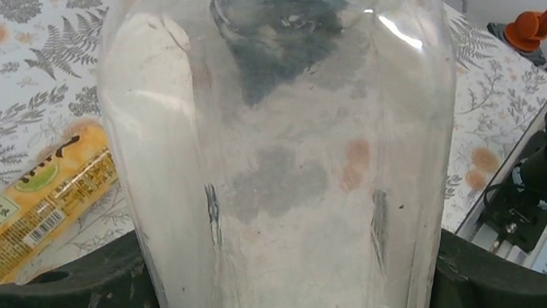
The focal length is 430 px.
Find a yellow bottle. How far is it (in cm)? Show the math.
Pixel: (4, 235)
Edge pixels: (10, 186), (53, 238)
Apparent size = sqrt((53 - 10)^2 + (238 - 186)^2) = 67 px
Actual size ≈ 5.9 cm
Depth = focal length * actual size / apparent size = 430 * 5.9 / 67 = 37.9 cm
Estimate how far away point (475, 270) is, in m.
0.08
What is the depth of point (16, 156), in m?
0.45
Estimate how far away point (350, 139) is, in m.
0.08
